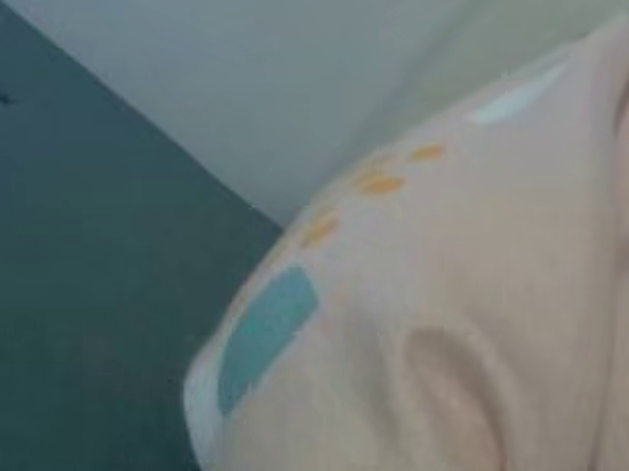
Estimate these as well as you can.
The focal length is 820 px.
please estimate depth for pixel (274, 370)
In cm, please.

8.4 cm.

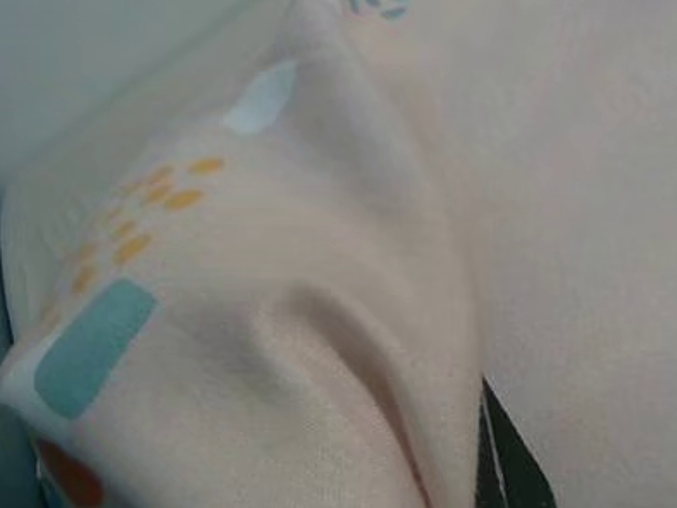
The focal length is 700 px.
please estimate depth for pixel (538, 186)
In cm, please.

11.9 cm.

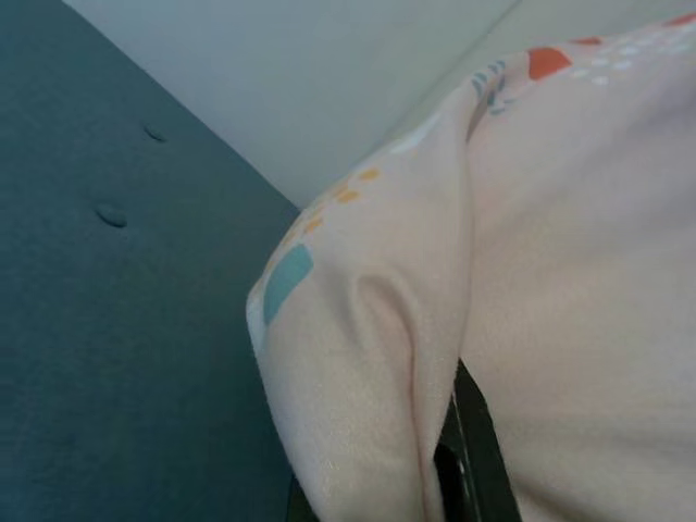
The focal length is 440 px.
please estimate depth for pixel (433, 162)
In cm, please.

12.1 cm.

